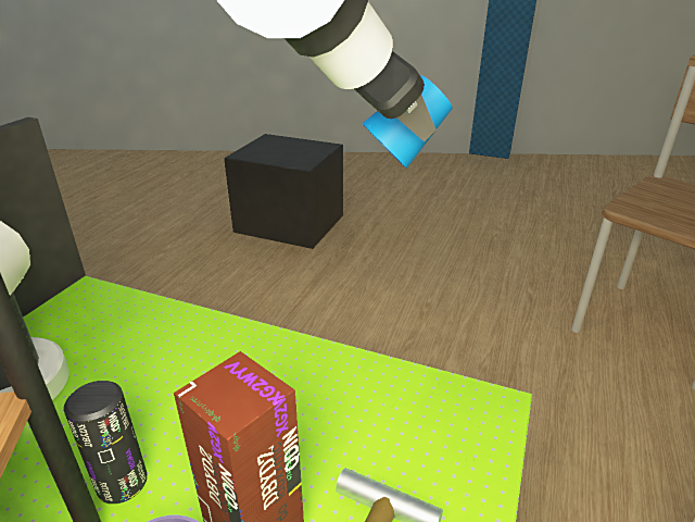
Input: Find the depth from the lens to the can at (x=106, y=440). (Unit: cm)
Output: About 50.8 centimetres.
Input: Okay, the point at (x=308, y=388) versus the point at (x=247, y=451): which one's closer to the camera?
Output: The point at (x=247, y=451).
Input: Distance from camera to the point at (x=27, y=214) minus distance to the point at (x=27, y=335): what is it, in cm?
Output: About 15.0 centimetres.
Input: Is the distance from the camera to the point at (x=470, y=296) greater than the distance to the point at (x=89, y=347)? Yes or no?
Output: Yes.
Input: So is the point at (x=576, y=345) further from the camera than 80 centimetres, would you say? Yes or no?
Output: Yes.
